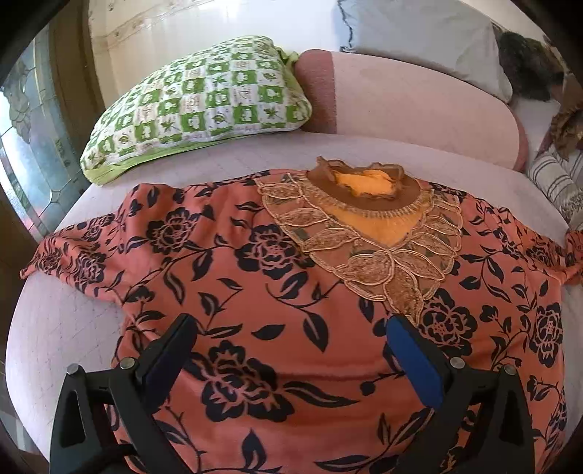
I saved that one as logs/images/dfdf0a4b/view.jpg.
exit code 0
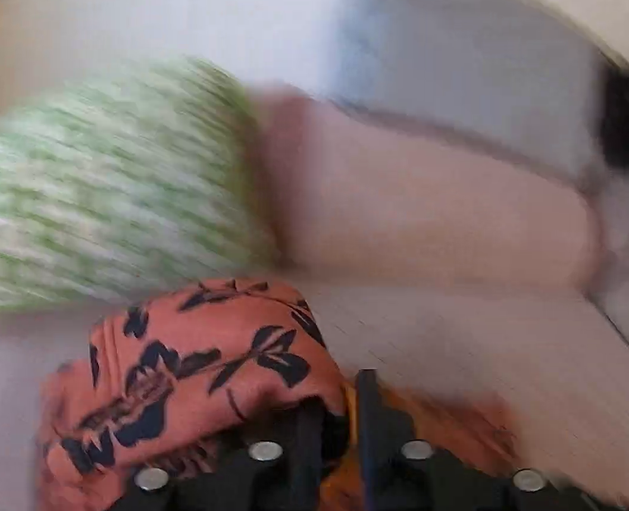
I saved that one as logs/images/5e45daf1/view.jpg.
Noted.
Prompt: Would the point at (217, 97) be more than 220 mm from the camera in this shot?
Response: yes

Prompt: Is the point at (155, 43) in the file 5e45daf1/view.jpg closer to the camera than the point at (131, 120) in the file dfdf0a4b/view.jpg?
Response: no

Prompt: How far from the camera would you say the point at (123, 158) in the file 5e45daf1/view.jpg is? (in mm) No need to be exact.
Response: 369 mm

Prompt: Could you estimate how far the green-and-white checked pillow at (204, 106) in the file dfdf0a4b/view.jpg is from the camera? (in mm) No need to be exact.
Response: 319 mm

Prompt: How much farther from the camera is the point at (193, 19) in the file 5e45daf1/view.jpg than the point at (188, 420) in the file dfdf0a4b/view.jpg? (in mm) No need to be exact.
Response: 512 mm

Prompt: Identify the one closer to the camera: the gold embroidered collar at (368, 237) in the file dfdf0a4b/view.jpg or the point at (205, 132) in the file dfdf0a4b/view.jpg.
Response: the gold embroidered collar at (368, 237) in the file dfdf0a4b/view.jpg

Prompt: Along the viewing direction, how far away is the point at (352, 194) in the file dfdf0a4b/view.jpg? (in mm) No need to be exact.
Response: 264 mm

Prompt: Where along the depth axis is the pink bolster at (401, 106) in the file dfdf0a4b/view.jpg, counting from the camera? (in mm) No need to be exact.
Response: 405 mm

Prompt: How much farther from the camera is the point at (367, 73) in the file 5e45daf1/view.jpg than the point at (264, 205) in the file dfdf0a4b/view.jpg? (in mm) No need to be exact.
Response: 325 mm

